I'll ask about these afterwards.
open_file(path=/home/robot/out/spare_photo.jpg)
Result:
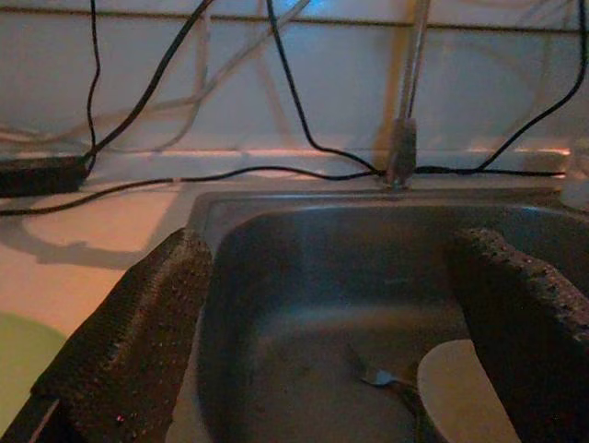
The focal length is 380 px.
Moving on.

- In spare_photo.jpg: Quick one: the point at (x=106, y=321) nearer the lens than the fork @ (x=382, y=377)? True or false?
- True
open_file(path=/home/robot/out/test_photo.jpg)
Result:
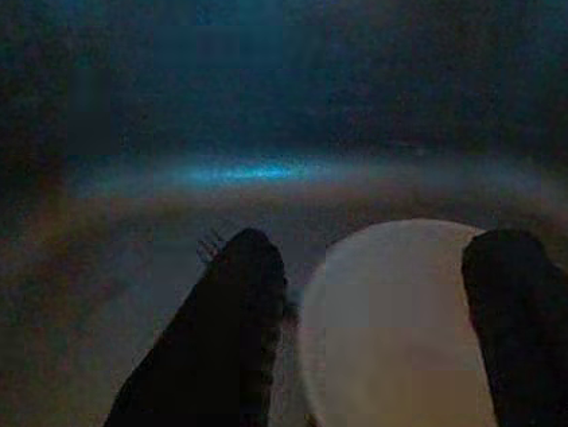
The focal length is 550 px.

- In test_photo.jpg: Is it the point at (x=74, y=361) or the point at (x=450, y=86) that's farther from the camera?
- The point at (x=450, y=86)
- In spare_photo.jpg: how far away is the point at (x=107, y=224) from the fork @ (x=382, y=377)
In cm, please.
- Roughly 35.2 centimetres
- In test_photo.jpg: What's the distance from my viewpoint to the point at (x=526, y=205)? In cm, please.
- Roughly 37.2 centimetres
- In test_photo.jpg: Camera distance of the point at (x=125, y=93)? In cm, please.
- Roughly 31.9 centimetres
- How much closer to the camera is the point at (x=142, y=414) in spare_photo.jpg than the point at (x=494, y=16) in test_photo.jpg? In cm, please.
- 24.6 centimetres
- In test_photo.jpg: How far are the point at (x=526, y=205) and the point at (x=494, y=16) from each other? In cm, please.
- Roughly 13.5 centimetres
